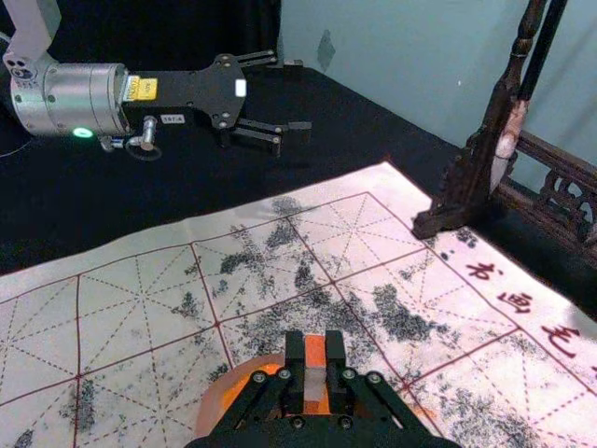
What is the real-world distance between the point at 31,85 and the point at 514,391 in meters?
0.388

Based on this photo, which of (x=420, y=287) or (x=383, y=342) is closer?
(x=383, y=342)

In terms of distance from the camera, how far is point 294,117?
0.569 m

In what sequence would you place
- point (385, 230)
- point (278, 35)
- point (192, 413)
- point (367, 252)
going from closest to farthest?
point (192, 413) < point (367, 252) < point (385, 230) < point (278, 35)

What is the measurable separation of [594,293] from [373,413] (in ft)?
0.839

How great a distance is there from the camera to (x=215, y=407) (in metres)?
0.217

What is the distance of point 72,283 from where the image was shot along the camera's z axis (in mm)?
314

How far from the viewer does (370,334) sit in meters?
0.265

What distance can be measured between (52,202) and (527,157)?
0.517 meters

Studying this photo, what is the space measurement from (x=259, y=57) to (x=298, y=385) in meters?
0.274

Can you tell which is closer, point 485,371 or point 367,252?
point 485,371

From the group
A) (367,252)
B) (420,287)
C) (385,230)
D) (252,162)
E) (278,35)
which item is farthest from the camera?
(278,35)

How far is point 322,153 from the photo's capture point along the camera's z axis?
47.5 centimetres

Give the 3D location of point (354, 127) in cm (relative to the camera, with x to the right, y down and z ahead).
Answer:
(8.3, -14.0, 53.0)

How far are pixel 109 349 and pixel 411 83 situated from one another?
0.485m

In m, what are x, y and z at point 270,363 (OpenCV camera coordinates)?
(-0.017, 0.090, 0.237)

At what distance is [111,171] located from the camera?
17.97 inches

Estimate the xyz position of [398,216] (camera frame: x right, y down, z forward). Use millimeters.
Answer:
(103, -8, 369)

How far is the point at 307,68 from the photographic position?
75.1cm

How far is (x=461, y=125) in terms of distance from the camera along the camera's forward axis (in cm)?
45.7

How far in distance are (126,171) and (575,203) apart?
1.490 feet

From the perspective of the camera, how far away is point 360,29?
23.07 inches

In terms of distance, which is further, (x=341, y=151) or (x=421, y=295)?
(x=341, y=151)
